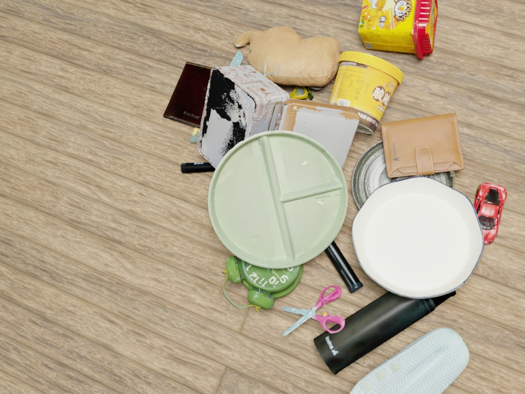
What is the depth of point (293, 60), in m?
0.90
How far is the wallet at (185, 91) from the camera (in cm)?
99.3
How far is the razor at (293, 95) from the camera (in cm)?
96.0
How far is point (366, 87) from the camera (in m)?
0.84
